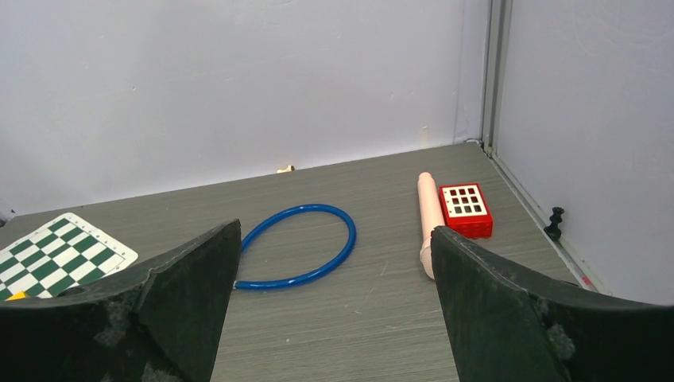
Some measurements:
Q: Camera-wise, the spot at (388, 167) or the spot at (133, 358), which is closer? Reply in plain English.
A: The spot at (133, 358) is nearer.
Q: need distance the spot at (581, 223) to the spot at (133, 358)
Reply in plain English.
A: My estimate is 0.568 m.
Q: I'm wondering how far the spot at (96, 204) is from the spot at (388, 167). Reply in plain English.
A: Just about 0.685 m.
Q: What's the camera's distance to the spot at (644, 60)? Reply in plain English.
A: 0.350 m.
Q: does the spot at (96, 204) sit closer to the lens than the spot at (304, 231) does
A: Nope
